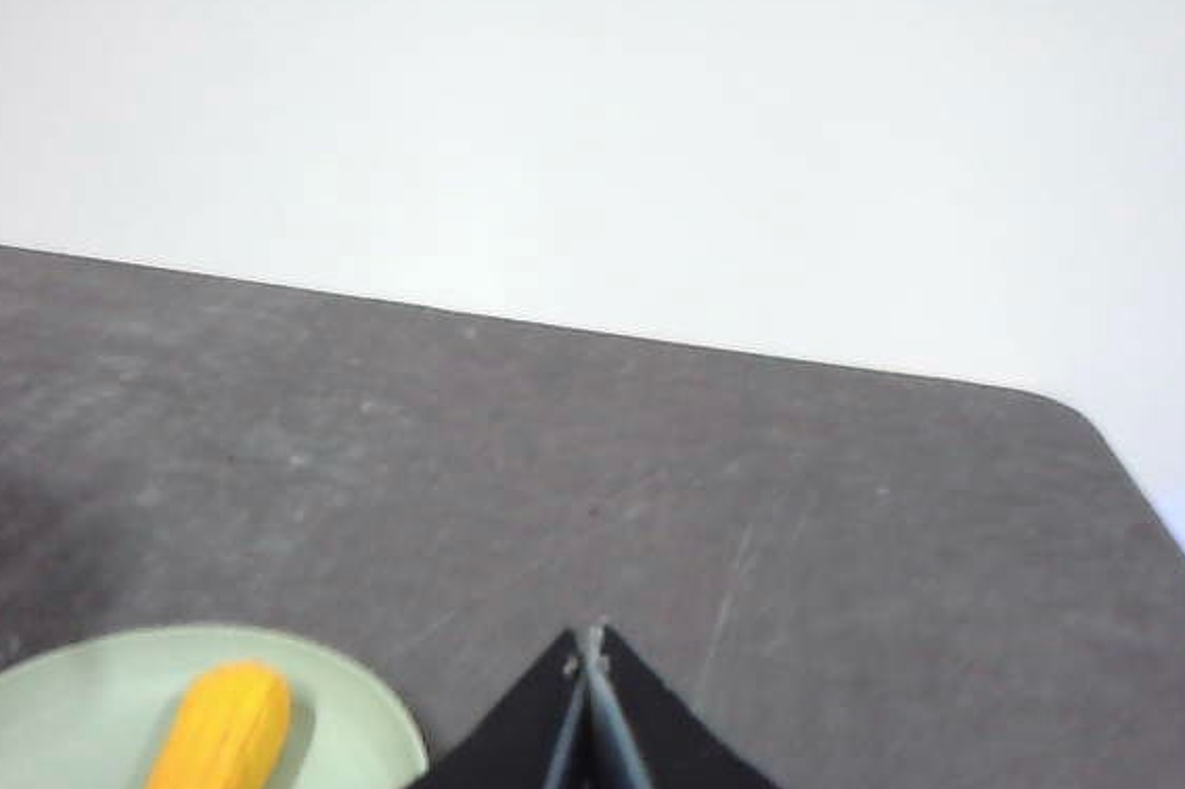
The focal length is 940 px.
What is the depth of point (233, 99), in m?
0.75
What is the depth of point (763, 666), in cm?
46.4
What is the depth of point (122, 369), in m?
0.66
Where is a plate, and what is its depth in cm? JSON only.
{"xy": [30, 767], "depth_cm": 36.4}
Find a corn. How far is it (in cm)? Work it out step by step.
Pixel: (229, 729)
Edge pixels: (168, 737), (266, 780)
Size in pixels = √((266 − 168)² + (780 − 737)²) = 107 px
Real size ≈ 3.8 cm
Depth = focal length × real size ÷ size in pixels = 940 × 3.8 ÷ 107 = 33.4 cm
